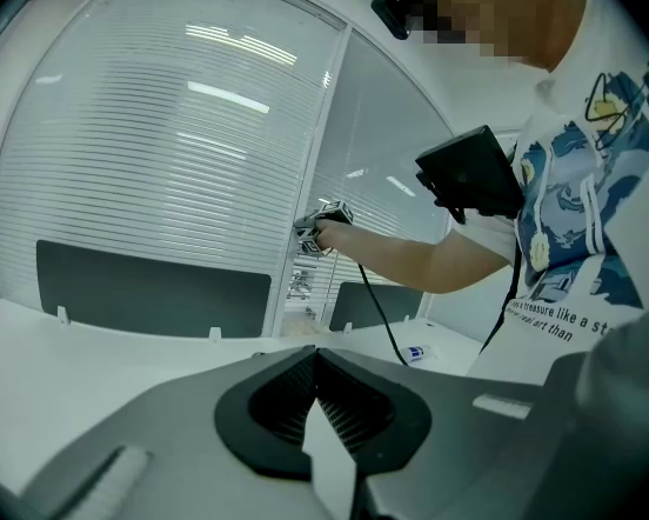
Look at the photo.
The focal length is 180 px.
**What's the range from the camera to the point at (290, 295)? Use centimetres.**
66.0 cm

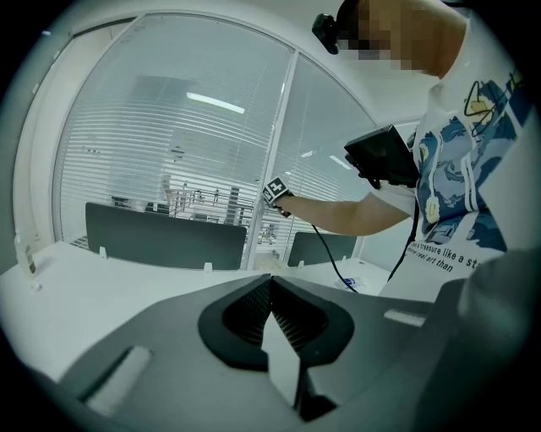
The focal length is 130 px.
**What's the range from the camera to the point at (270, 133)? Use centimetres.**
62.4 cm

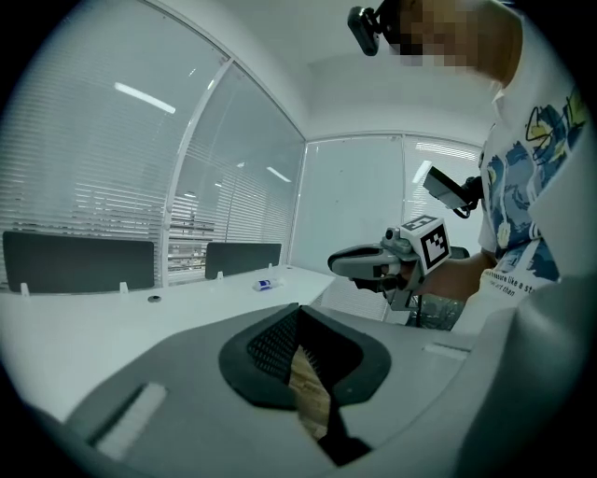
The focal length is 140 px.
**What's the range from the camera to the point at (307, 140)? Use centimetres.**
161.7 cm

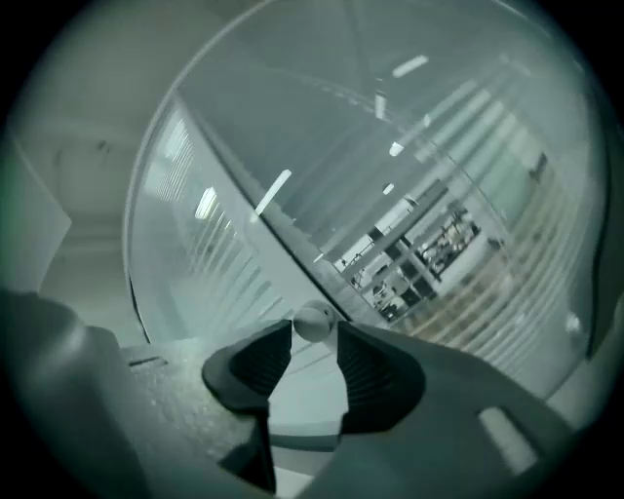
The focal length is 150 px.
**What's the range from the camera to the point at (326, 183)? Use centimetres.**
13.0 cm

